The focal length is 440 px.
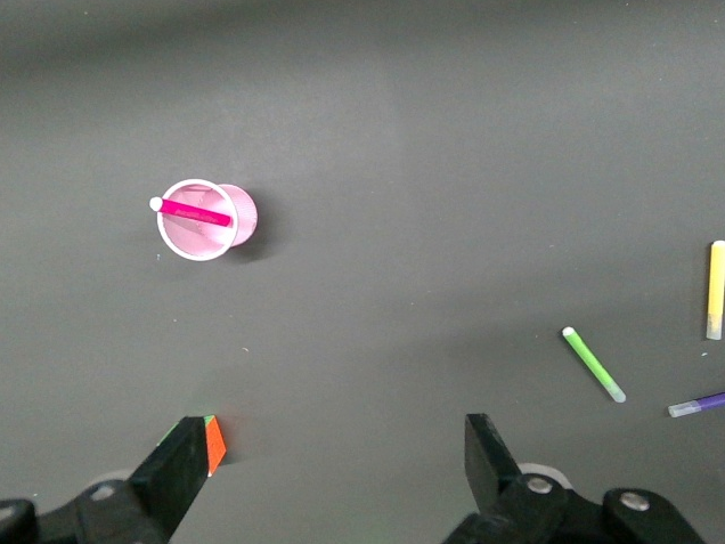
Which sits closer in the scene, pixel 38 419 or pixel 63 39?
pixel 63 39

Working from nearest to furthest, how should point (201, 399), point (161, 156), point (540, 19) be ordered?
1. point (540, 19)
2. point (161, 156)
3. point (201, 399)

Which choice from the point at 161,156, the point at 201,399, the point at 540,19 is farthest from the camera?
the point at 201,399

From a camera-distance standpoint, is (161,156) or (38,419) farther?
(38,419)

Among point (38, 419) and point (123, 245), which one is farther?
point (38, 419)

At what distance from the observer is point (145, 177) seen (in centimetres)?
58.1

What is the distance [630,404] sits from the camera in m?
0.614

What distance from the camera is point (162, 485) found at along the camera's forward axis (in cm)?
11.9

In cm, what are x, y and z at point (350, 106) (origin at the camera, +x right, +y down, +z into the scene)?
(-1.5, -20.8, 55.7)

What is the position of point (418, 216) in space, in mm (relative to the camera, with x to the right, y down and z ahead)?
(74, -73, 578)

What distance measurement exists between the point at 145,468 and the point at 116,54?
602mm

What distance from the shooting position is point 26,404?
0.648 meters

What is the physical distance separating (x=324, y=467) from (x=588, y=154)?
0.564 metres

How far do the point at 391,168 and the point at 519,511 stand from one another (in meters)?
0.509

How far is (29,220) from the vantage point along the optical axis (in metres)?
0.597

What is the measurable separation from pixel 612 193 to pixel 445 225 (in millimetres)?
218

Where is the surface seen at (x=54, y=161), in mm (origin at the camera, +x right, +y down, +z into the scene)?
(-406, -146, 582)

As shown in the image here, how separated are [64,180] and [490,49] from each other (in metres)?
0.575

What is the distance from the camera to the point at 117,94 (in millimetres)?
564

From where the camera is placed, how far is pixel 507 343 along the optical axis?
0.605 metres

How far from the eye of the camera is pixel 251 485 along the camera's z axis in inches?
25.96

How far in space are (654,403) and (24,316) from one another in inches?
35.41

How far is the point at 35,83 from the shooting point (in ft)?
1.853
